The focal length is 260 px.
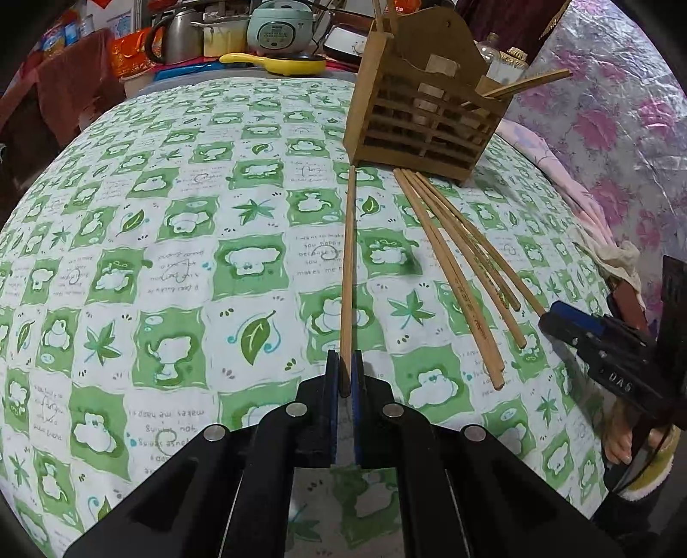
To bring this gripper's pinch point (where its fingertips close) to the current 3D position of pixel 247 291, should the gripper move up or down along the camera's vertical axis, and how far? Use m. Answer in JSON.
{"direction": "up", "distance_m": 0.035}

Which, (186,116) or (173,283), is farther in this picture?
(186,116)

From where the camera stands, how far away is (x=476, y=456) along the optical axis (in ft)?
0.177

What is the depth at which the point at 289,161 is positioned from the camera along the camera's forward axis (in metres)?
0.218

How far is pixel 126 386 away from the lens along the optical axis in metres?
0.092

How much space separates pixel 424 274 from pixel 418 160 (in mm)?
139

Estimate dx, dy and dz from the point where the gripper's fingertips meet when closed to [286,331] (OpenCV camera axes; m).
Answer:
(-0.030, -0.014, 0.003)

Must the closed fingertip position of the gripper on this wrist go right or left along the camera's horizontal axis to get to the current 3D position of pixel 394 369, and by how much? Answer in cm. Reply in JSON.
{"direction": "right", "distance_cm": 2.7}

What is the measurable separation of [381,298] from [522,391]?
123 mm

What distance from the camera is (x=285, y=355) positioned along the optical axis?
4.99 inches

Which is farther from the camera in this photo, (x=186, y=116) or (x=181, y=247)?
(x=186, y=116)

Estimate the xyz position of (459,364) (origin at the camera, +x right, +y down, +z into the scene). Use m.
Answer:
(0.070, 0.044, 0.147)

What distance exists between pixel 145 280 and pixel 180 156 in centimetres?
14.9

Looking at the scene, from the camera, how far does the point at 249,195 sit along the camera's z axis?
0.182 m

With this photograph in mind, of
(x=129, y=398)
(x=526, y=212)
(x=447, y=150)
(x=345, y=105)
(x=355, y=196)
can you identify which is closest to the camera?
(x=129, y=398)

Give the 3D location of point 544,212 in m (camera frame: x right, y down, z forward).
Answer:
(0.318, -0.128, 0.318)

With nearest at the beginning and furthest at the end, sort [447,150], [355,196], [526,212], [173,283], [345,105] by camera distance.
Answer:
[173,283] → [355,196] → [447,150] → [526,212] → [345,105]

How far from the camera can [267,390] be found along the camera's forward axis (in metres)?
0.115

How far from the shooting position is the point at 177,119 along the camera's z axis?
24.1 cm

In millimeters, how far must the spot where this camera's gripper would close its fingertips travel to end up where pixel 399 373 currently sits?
32

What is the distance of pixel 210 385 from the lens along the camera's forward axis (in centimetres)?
10.8

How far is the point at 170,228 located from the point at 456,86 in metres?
0.264

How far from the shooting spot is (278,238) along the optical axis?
0.165 meters

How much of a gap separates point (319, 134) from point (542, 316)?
29.3cm

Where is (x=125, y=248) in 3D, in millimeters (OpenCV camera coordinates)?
(-150, -30, 132)

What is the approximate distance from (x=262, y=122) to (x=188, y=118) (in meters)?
0.111

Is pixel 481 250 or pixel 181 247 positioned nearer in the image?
pixel 181 247
